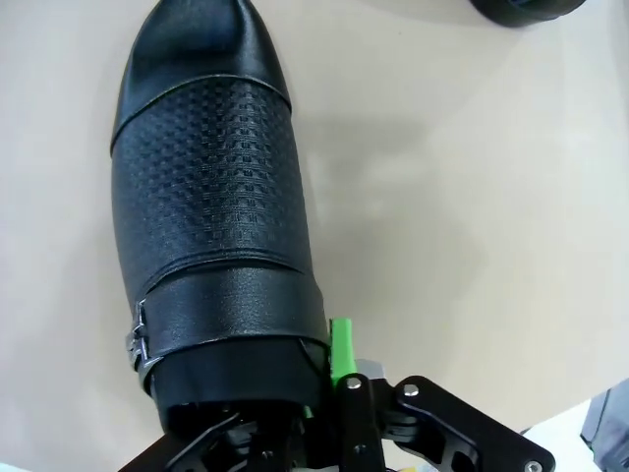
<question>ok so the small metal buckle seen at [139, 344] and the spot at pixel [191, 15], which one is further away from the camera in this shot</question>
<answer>The spot at pixel [191, 15]</answer>
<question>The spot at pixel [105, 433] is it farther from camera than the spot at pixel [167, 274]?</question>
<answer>Yes</answer>
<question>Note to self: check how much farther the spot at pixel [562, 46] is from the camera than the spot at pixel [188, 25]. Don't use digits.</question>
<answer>Four centimetres</answer>
